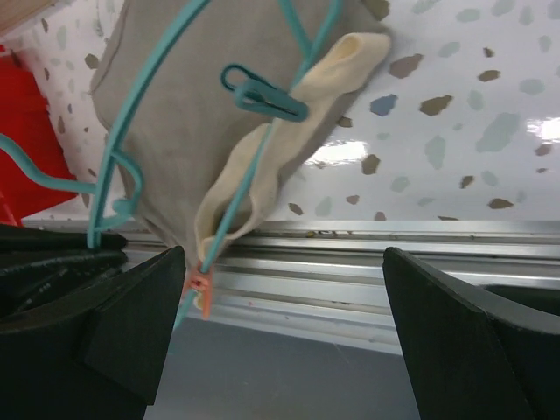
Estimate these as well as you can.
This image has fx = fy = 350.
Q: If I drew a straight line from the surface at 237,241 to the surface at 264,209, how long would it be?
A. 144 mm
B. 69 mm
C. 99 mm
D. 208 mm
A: B. 69 mm
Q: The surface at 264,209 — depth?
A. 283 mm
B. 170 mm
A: A. 283 mm
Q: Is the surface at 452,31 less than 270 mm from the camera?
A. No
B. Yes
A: B. Yes
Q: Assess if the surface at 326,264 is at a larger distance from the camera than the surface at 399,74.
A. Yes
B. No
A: A. Yes
